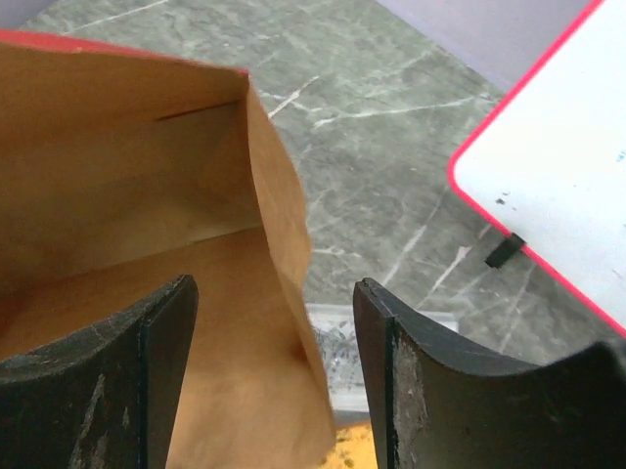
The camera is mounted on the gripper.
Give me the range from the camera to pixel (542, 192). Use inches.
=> 12.9
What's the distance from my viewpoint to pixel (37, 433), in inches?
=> 2.2
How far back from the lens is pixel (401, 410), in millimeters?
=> 84
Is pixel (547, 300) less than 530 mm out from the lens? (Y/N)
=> Y
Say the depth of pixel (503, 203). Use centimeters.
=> 34.7
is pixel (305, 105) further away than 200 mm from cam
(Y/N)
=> Y
